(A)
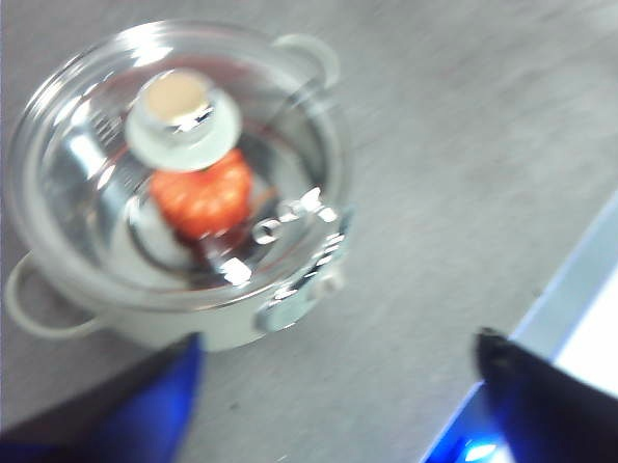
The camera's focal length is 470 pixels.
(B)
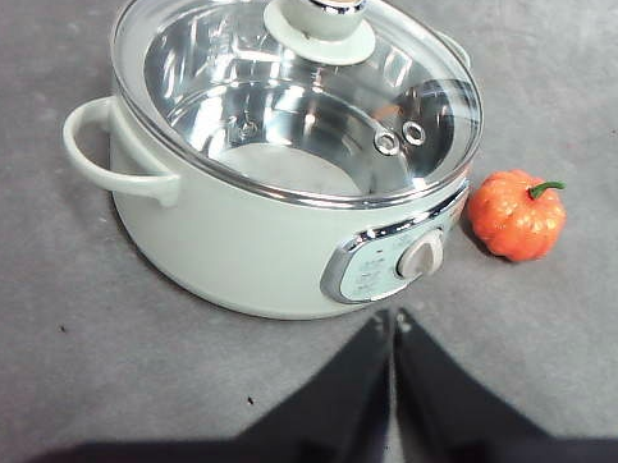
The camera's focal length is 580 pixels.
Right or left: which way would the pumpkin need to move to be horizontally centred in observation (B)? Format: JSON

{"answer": "left"}

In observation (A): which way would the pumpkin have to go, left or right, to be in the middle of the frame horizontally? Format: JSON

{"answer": "right"}

